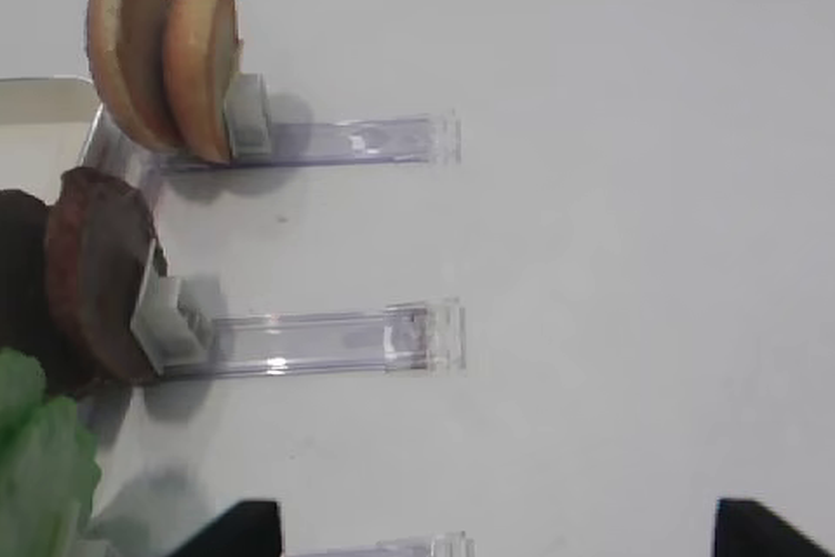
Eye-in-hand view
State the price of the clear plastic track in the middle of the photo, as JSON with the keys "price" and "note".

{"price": null, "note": "The price can't be told from the photo."}

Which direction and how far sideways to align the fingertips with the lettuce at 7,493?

14.3 centimeters left

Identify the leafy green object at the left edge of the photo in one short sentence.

It looks like a piece of lettuce.

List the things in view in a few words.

Buns, brown patties, lettuce, clear plastic tracks with white pushers, a white surface, dark gripper tips

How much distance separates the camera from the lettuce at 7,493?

~25.2 centimeters

